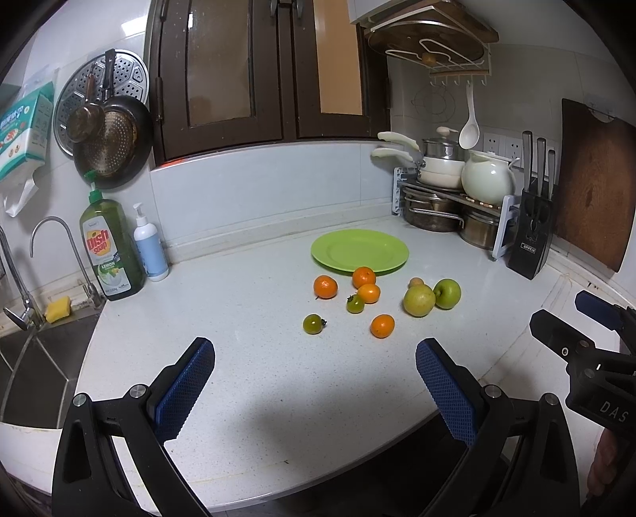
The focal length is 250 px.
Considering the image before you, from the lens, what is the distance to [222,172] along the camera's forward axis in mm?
537

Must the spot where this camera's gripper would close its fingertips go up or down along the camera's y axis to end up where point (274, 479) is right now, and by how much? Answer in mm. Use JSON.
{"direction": "down", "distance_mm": 162}

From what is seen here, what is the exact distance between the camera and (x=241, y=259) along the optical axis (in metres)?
0.56

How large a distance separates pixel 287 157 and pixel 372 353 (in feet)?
1.69

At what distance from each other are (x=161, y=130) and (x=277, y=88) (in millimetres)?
335

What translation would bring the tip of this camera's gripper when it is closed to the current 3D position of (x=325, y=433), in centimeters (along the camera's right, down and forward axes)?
(1.0, 13.3, 8.0)

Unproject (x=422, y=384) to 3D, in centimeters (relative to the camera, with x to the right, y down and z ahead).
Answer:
(12.8, 13.7, 25.0)

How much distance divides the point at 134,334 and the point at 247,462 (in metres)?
0.31

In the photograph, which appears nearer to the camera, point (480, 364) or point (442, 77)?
point (480, 364)

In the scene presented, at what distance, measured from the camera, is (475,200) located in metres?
0.51

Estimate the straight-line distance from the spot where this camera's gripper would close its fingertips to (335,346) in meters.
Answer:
0.20

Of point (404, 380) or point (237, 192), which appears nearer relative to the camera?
point (404, 380)

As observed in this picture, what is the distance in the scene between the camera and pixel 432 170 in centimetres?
60.6

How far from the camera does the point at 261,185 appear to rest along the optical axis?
23.46 inches

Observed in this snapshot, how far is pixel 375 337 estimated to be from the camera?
1.079 ft

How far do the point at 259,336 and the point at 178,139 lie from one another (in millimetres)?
539

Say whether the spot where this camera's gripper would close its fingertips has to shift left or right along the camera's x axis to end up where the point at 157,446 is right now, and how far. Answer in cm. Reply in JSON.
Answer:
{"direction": "left", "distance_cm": 4.1}

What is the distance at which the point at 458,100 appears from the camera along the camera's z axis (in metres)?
0.53

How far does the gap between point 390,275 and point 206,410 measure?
1.293ft

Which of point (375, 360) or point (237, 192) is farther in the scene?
point (237, 192)

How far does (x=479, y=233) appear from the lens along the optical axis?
54.7 centimetres

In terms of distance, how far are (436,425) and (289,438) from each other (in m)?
0.17

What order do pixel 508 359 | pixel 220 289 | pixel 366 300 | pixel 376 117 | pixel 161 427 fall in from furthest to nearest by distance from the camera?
pixel 376 117 → pixel 220 289 → pixel 366 300 → pixel 508 359 → pixel 161 427

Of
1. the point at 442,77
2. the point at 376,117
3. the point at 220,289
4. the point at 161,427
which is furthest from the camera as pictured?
the point at 376,117

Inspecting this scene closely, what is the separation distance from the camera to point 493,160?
16.54 inches

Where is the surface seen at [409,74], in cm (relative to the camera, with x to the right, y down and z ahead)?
(31.3, -65.0, 57.5)

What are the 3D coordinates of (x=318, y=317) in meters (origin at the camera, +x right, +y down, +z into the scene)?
(0.004, 0.066, 0.341)
